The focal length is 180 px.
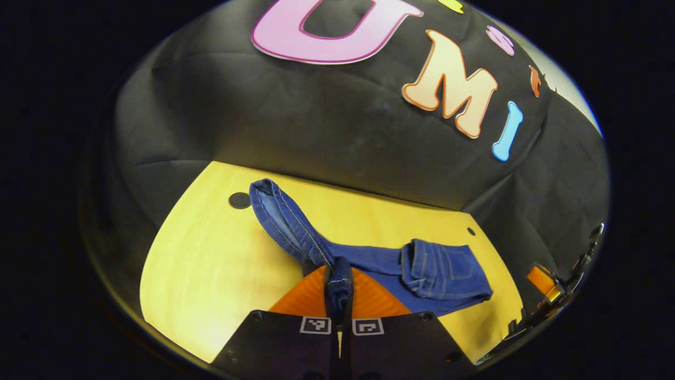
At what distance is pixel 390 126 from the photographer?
38.0 cm

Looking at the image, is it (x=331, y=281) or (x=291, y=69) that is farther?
(x=291, y=69)

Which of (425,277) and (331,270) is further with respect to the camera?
(425,277)

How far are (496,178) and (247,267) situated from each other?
0.978m

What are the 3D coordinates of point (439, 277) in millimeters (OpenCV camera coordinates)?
(225, 219, 308)

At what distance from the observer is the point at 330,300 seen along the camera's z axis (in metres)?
0.086

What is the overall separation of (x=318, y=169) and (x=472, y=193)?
2.205 feet

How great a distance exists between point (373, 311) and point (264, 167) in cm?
44.7

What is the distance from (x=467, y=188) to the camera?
595 millimetres

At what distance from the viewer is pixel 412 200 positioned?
59.4 centimetres

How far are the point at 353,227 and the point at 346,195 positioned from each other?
0.447ft

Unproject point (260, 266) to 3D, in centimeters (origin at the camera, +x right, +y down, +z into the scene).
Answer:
(-12.7, 14.0, 24.8)

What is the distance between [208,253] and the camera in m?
0.227

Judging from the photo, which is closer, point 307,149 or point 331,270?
point 331,270

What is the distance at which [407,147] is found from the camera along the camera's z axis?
1.404 ft

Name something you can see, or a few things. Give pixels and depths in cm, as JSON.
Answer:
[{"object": "desk", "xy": [209, 271], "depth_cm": 20.1}, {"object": "jeans", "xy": [433, 268], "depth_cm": 32.3}]

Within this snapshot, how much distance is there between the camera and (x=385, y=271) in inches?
12.05

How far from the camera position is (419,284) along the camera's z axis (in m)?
0.286
